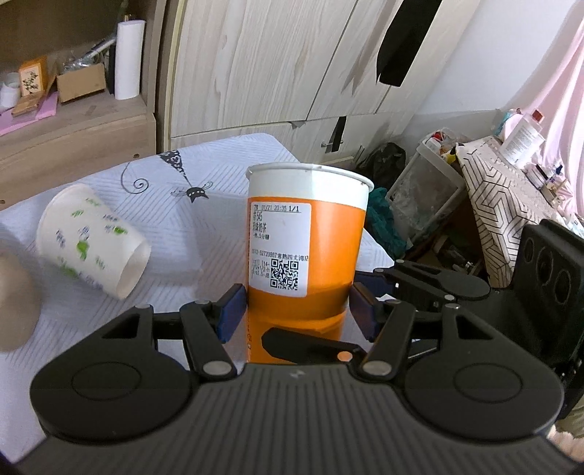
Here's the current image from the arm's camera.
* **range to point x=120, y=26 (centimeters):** 33
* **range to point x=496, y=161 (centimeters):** 54
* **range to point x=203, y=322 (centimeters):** 9
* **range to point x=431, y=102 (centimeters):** 109
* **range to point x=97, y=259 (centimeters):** 15
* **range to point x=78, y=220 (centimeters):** 14
